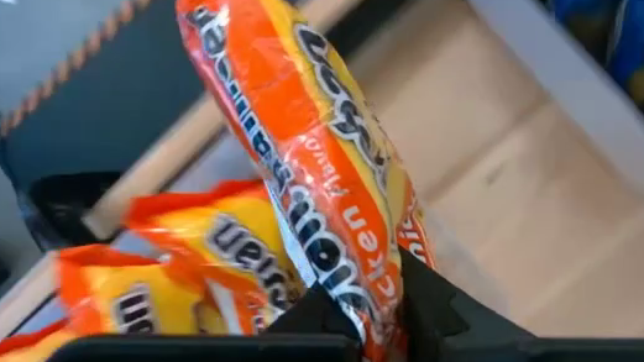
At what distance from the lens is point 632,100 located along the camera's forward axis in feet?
0.589

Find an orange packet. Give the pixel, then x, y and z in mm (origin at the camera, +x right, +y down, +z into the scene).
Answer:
[312, 147], at (-2, -7, 81)

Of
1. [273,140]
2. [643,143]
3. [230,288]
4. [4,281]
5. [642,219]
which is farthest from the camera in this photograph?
[4,281]

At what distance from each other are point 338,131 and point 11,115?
148.4cm

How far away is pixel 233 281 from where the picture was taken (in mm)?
139

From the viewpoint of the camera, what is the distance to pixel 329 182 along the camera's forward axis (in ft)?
0.257

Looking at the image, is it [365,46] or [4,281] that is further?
[4,281]

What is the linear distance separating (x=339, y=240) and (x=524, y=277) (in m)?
0.195

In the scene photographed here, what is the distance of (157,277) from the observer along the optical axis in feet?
0.494

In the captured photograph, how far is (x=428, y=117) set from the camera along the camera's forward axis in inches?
9.06

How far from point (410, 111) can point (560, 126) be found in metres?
0.085

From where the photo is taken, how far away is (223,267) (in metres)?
0.137

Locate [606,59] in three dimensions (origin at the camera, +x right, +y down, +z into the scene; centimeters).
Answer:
(13.3, -5.7, 18.0)

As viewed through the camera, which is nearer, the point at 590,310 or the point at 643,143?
the point at 643,143

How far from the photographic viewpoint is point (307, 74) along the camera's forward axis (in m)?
0.087

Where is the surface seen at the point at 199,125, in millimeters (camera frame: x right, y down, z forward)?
(-66, -30, 221)

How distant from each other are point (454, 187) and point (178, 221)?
155 millimetres

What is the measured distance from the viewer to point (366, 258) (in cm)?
7.5
